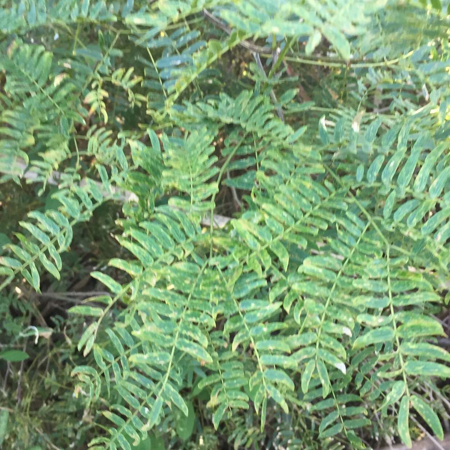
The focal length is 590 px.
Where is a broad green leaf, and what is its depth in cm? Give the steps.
Location: (404, 421)
Edges: (403, 395), (408, 447)
Apparent size = sqrt((408 - 403)^2 + (447 - 395)^2) = 52 px
Actual size ≈ 4.7 cm
Depth = focal length * actual size / apparent size = 590 * 4.7 / 52 = 53.3 cm
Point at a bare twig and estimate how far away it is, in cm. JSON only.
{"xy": [55, 180], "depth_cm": 83.7}
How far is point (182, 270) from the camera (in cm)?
61.4
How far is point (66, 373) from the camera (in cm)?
91.8
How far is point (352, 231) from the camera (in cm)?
61.0
